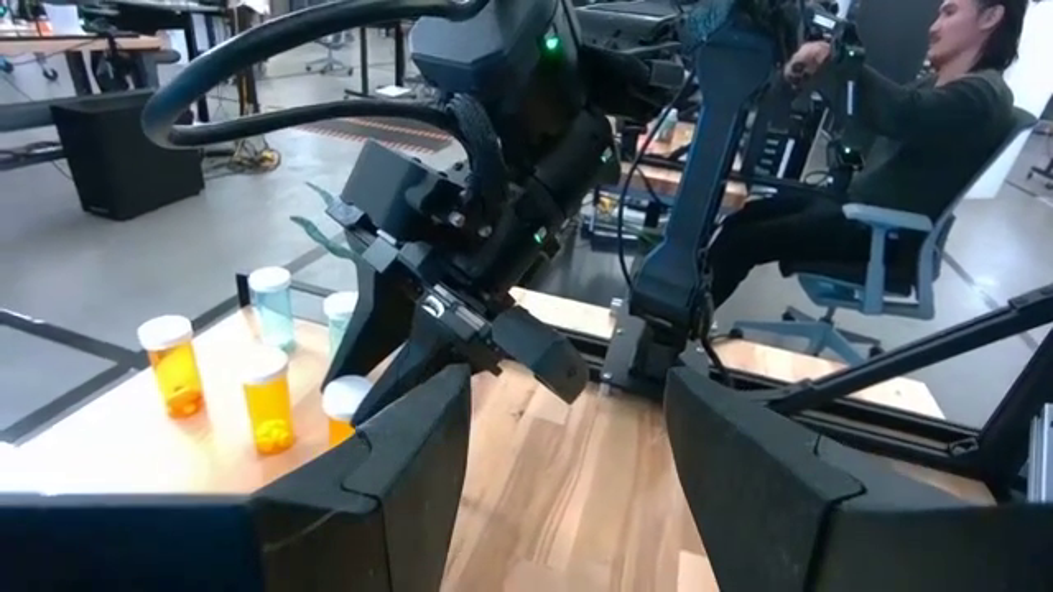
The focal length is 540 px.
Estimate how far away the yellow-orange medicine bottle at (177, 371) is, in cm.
34.3
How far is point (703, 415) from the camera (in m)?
0.088
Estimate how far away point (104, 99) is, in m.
2.774
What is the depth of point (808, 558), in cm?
6.2
